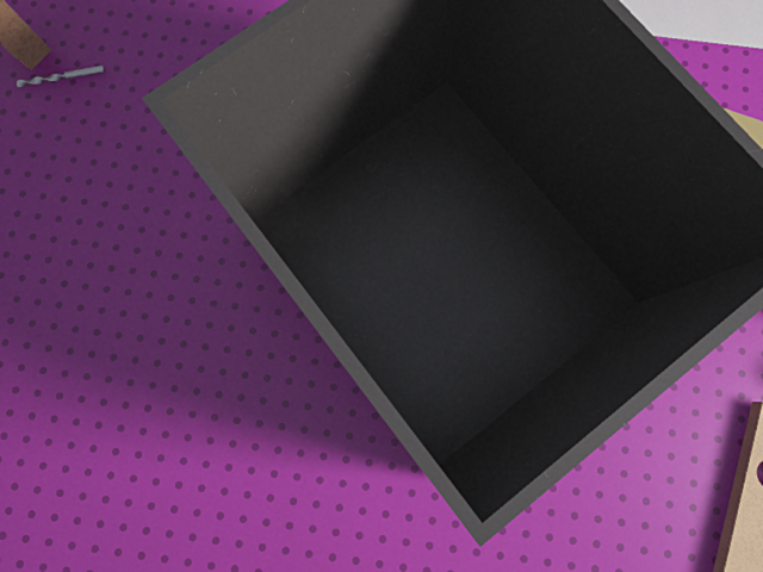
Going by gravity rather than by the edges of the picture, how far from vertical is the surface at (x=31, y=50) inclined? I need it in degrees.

0 degrees

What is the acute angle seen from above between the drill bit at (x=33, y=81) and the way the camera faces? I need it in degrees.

79 degrees

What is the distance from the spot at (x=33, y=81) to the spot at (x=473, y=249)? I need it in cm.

30.9cm

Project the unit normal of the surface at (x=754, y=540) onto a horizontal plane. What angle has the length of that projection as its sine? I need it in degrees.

0 degrees

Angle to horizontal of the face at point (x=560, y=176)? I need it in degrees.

90 degrees

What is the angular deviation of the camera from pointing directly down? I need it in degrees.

11 degrees

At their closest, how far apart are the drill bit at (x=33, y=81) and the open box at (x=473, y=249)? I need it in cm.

14.1cm

